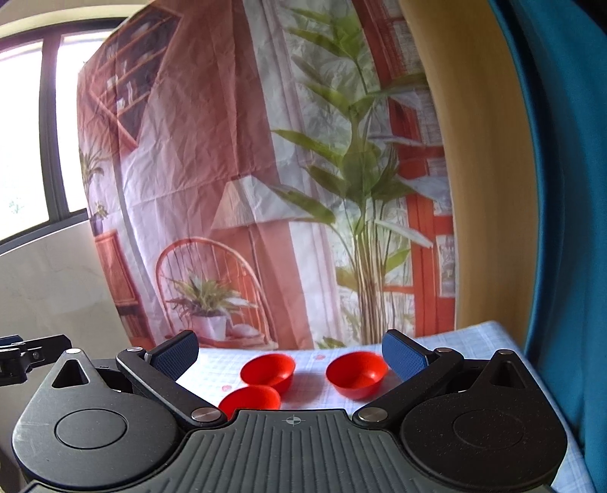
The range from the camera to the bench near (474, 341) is twenty-one inches.
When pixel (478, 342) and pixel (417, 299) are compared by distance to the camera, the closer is pixel (478, 342).
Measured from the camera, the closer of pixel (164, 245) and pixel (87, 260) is pixel (164, 245).
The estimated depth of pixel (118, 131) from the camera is thirty-two inches.
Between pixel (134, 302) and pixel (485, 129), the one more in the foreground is pixel (485, 129).
